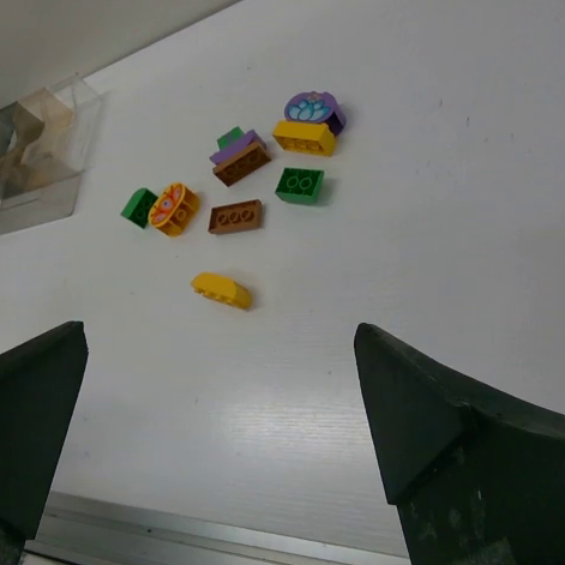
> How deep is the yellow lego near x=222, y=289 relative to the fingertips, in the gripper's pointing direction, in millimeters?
About 218 millimeters.
